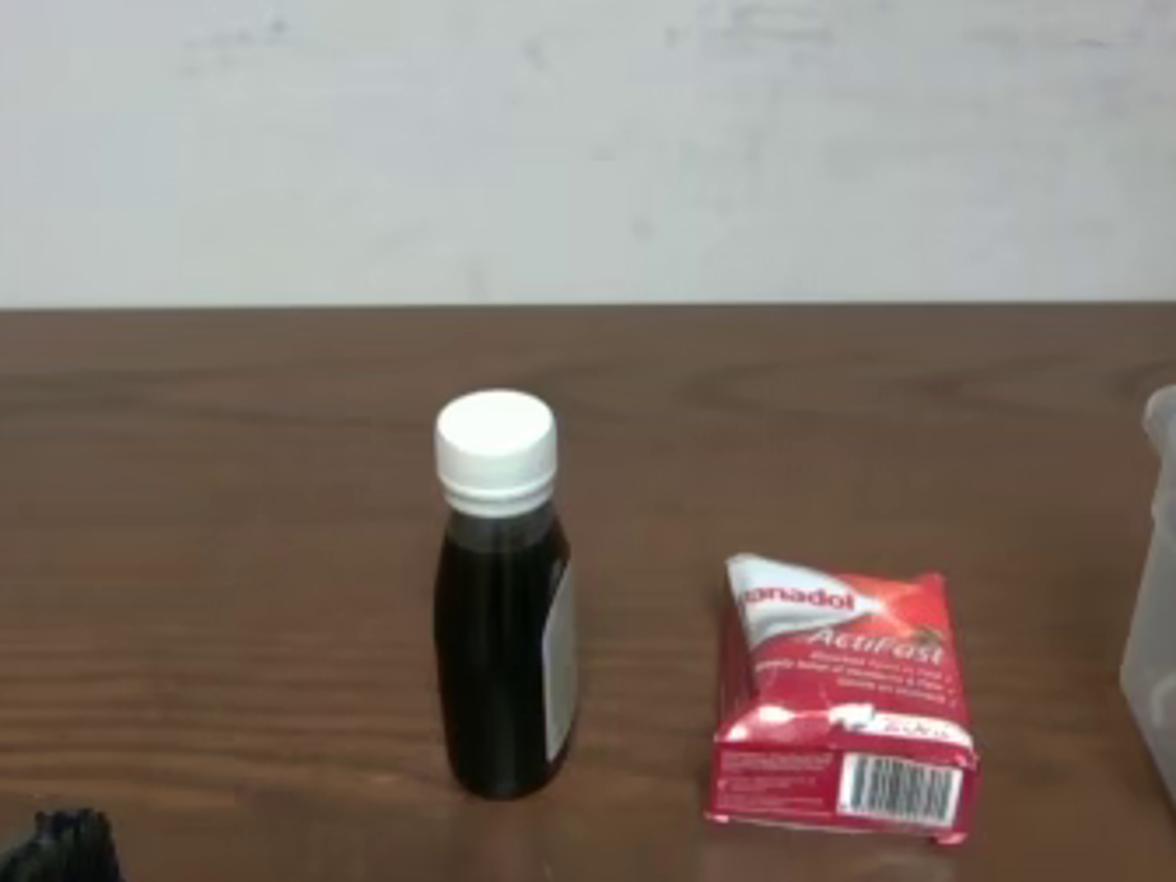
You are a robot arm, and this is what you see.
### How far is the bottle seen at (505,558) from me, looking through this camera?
Roughly 28.3 centimetres from the viewpoint.

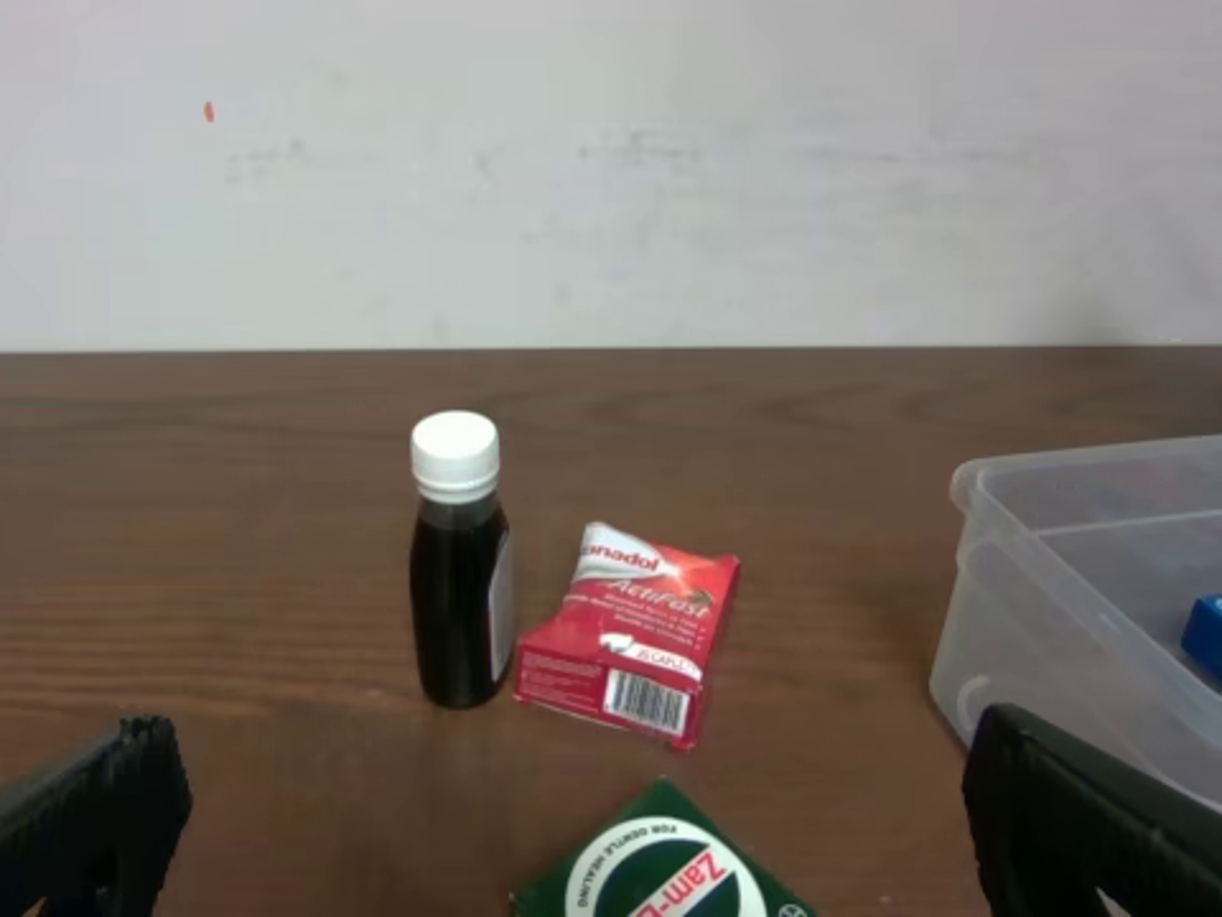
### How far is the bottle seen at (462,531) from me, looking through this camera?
Roughly 28.3 centimetres from the viewpoint.

